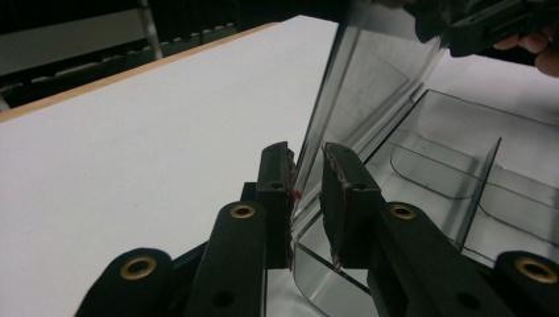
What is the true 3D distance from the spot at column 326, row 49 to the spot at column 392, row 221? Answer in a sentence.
The distance separating the spot at column 326, row 49 and the spot at column 392, row 221 is roughly 15.5 inches.
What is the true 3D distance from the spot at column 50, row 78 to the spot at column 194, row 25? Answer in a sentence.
The distance separating the spot at column 50, row 78 and the spot at column 194, row 25 is roughly 37.7 inches.
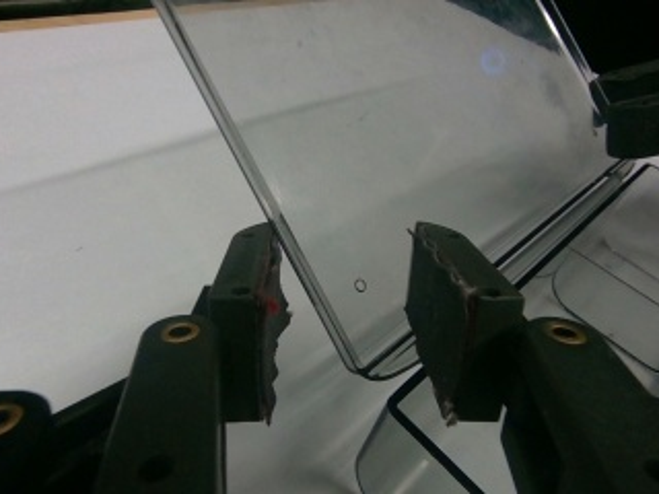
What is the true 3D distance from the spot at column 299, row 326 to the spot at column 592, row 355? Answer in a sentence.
The distance separating the spot at column 299, row 326 and the spot at column 592, row 355 is roughly 4.0 inches.
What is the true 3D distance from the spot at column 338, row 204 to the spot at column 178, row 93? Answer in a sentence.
The distance separating the spot at column 338, row 204 and the spot at column 178, row 93 is roughly 6.9 inches.
